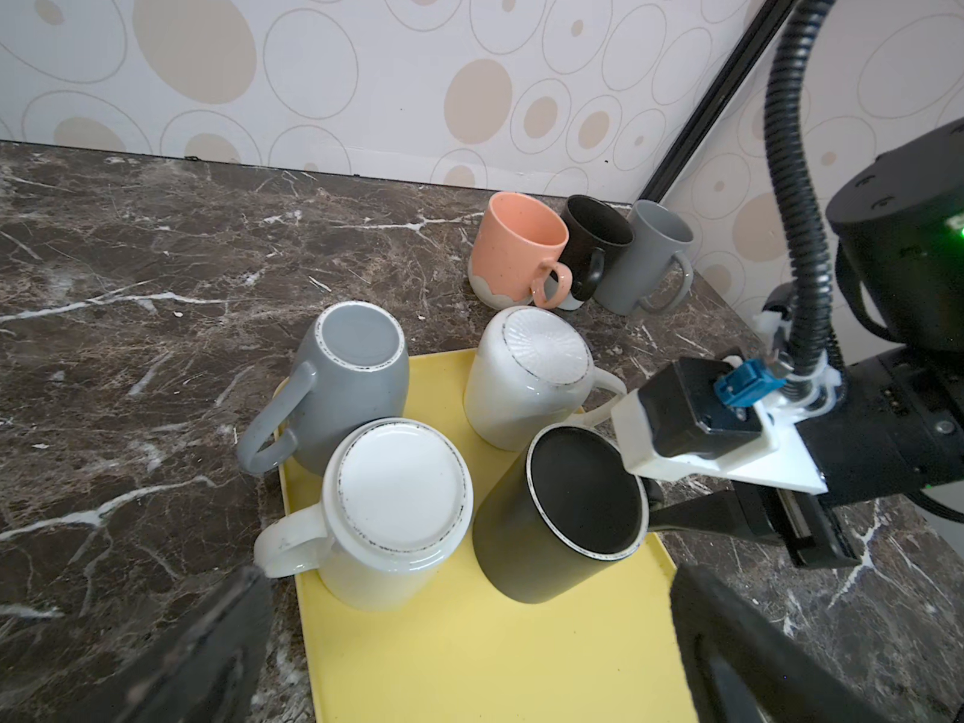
With respect to the ribbed-base white mug at (537, 375), the upside-down grey mug at (358, 369) is positioned to the left in the frame.
Looking at the image, the ribbed-base white mug at (537, 375) is positioned relative to the plain white mug at (393, 500) in this vertical direction: up.
camera-frame move from the upside-down grey mug at (358, 369) to the plain white mug at (393, 500): 2 cm to the right, 6 cm down and 2 cm back
